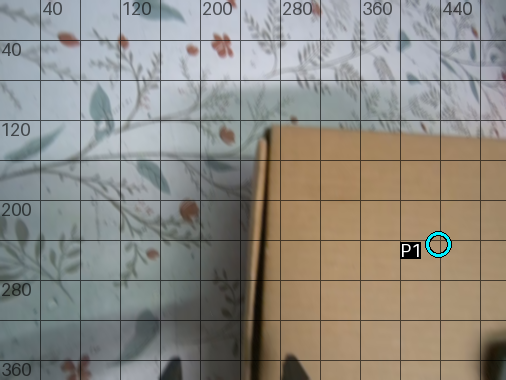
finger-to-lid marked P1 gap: 9.3cm
